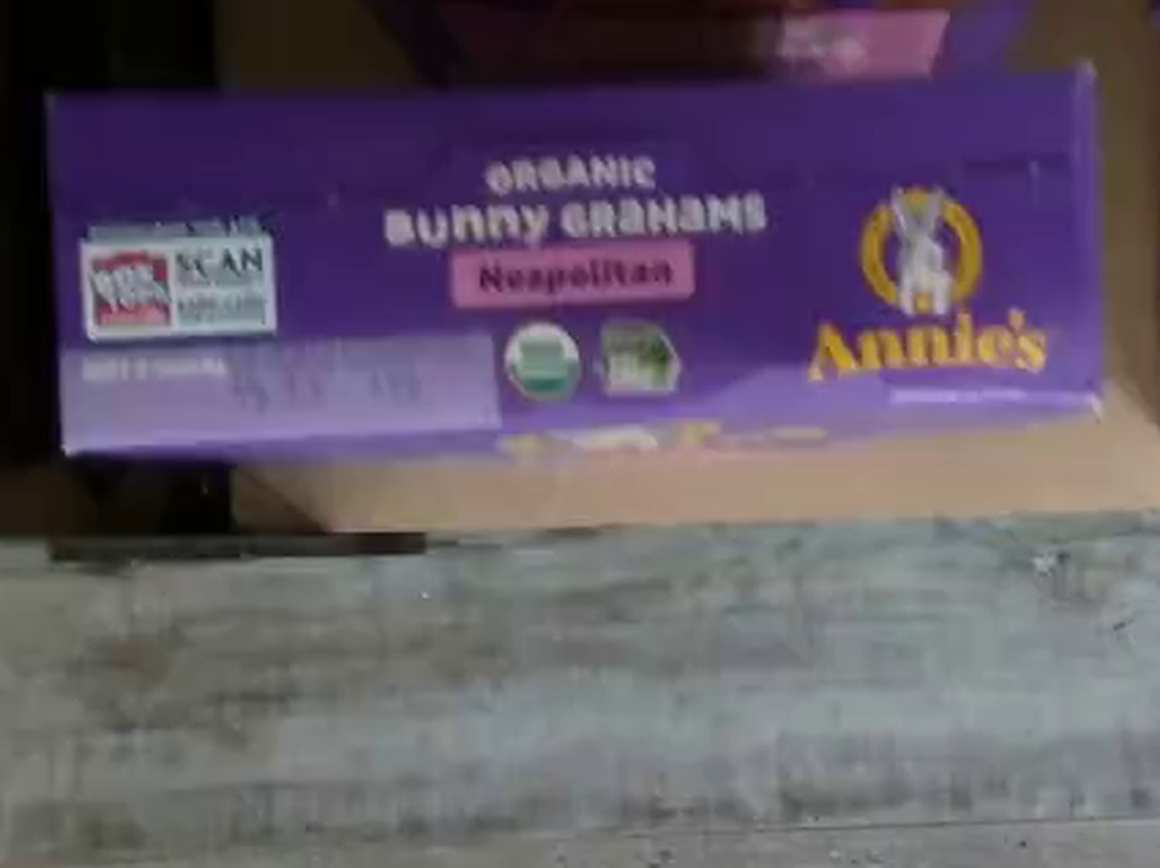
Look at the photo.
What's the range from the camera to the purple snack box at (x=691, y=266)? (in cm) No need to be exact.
About 21 centimeters

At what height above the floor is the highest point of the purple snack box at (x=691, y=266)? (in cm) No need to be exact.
About 28 centimeters

